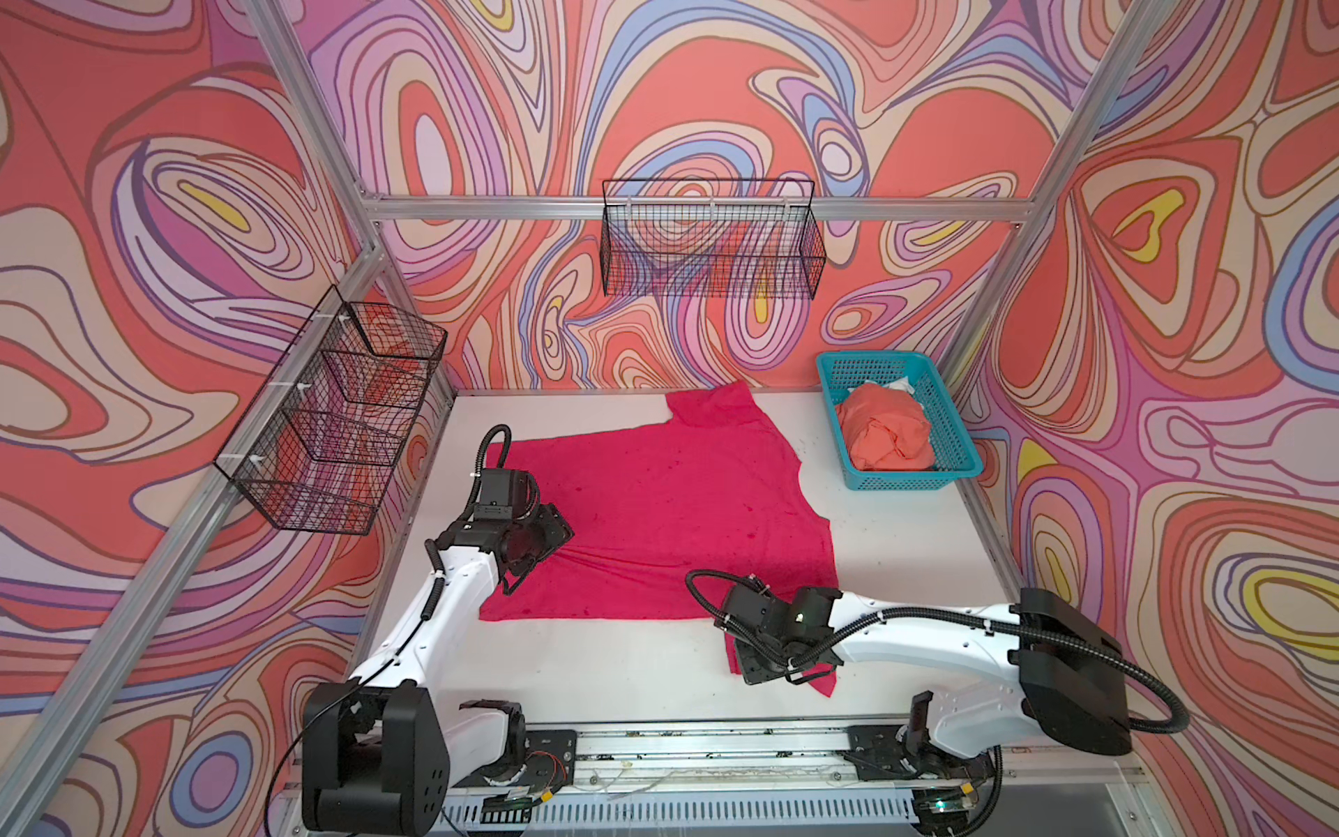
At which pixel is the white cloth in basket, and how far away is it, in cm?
(906, 388), 120.1 cm
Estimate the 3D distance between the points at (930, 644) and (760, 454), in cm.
64.8
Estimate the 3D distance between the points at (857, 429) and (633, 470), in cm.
49.2
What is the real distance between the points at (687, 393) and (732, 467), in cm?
25.8
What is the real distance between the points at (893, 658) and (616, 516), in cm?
58.9
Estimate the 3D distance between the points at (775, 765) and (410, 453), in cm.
92.1
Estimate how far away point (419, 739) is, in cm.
40.0
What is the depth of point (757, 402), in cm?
122.3
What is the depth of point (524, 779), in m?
0.724
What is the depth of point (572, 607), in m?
0.897
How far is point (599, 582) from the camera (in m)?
0.929
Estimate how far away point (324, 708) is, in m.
0.397
